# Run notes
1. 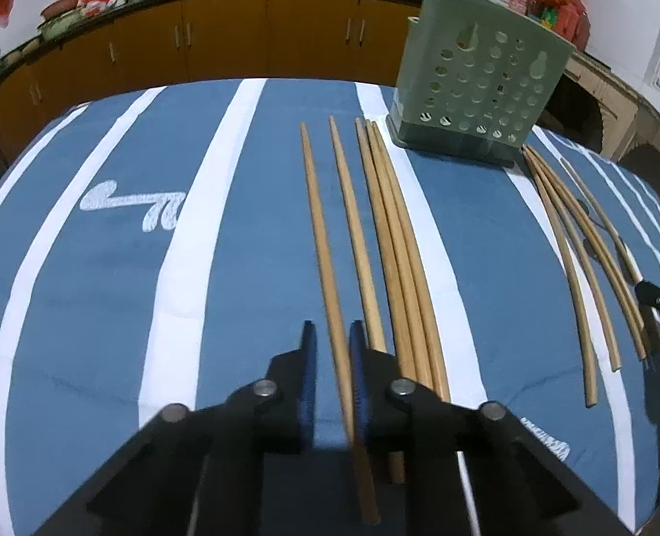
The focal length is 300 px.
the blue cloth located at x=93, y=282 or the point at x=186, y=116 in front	the blue cloth located at x=93, y=282
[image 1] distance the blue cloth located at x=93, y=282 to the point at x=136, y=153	12.8 centimeters
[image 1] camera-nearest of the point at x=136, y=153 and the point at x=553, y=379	the point at x=553, y=379
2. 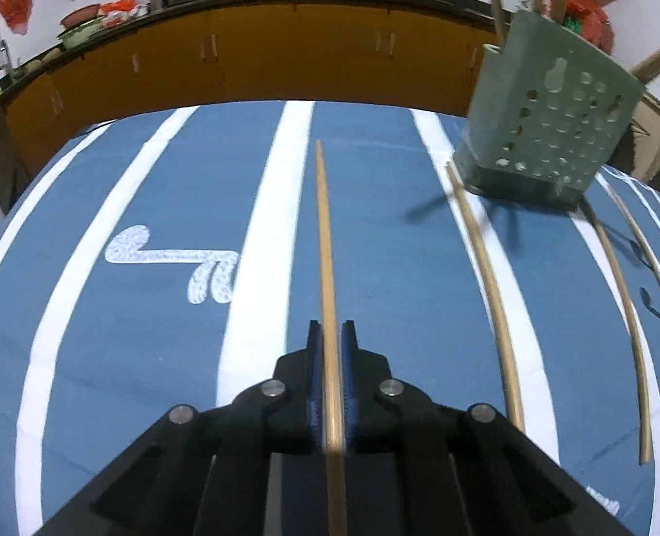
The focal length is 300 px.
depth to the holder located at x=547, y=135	15.3 centimeters
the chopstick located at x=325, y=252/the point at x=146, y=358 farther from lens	the chopstick located at x=325, y=252
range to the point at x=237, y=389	11.5 centimeters
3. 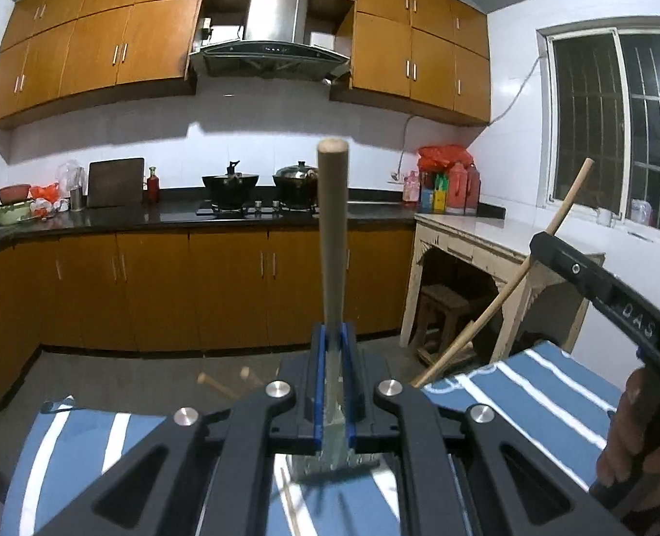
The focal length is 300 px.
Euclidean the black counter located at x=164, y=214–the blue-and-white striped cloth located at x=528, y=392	161.7 centimeters
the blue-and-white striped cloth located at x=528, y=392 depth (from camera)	49.7 centimeters
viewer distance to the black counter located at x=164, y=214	133.3 centimeters
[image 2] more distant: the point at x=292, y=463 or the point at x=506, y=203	the point at x=506, y=203
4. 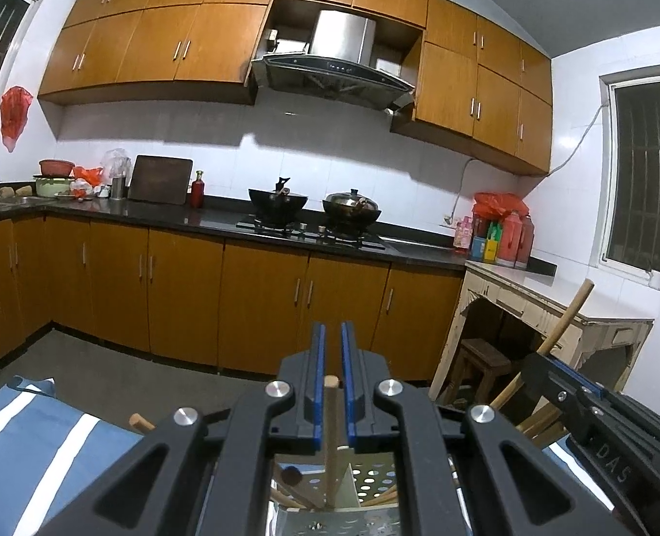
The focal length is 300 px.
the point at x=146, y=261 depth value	121.0 centimeters
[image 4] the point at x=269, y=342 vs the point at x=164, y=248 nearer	the point at x=164, y=248
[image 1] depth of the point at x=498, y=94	18.0 centimeters
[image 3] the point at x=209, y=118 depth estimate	158.9 centimeters
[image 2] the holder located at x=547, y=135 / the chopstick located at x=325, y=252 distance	17.7 centimeters
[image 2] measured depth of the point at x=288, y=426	7.0 centimeters
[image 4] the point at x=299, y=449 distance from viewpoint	6.7 centimeters
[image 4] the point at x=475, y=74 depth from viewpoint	137.3 centimeters
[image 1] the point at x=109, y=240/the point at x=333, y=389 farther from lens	the point at x=109, y=240
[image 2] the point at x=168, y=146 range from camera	22.7 centimeters
